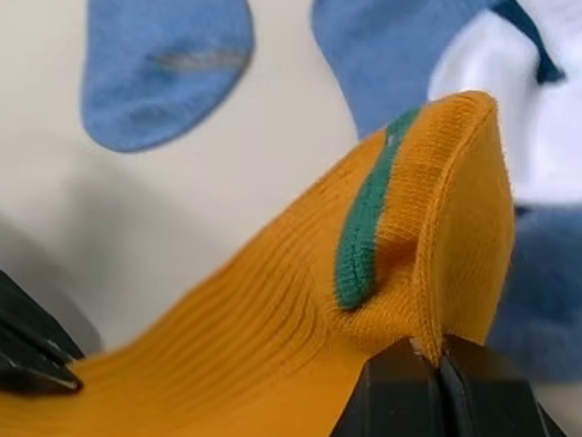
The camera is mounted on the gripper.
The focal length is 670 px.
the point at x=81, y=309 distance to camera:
8.4 inches
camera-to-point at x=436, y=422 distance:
2.7 inches
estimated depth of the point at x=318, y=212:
5.1 inches
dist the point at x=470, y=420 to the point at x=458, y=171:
1.7 inches
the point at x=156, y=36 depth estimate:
11.6 inches
